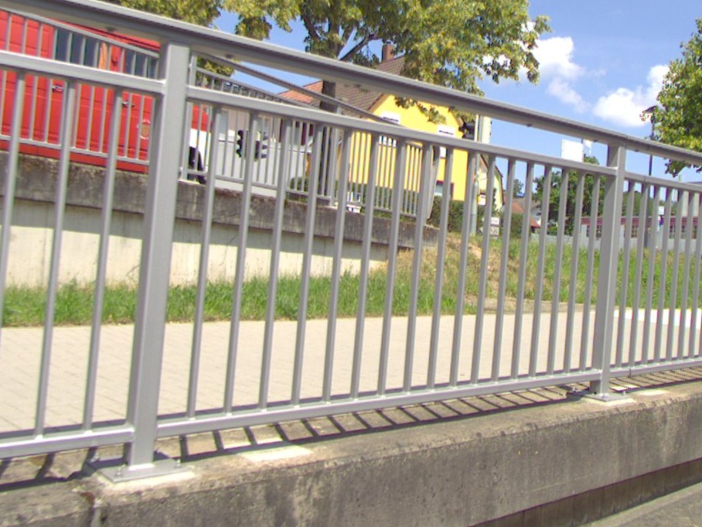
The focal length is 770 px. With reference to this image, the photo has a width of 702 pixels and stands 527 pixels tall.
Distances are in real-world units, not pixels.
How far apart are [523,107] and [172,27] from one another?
1585 mm

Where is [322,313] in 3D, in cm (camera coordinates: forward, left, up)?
(723, 27, -45)

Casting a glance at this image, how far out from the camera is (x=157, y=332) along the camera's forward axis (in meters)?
5.53

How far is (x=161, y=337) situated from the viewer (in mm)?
5233

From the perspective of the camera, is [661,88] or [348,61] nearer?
[348,61]

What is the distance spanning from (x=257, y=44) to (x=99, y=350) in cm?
288

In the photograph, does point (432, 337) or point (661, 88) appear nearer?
point (432, 337)

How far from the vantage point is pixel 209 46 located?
2.38 metres

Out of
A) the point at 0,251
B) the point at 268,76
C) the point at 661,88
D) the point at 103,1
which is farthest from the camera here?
the point at 661,88

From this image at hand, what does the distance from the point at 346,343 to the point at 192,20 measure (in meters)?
3.61

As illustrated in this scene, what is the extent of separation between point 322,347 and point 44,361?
6.00 feet

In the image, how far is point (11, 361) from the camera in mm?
4240

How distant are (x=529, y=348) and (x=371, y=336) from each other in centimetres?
122

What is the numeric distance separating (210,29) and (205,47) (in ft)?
0.18

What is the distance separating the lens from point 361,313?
7.54 m

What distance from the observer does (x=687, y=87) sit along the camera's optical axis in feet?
71.8

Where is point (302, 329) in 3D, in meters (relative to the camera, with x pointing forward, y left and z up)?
(6.24, 0.39, -0.51)

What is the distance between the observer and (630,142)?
3.82 m

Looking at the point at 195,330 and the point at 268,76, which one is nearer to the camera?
the point at 195,330

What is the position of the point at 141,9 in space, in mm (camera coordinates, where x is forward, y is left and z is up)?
(2163, 588, 688)

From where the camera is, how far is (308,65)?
101 inches

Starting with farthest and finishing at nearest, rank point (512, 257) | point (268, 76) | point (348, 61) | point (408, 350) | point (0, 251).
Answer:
point (268, 76) → point (0, 251) → point (408, 350) → point (512, 257) → point (348, 61)

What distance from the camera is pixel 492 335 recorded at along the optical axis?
257 inches
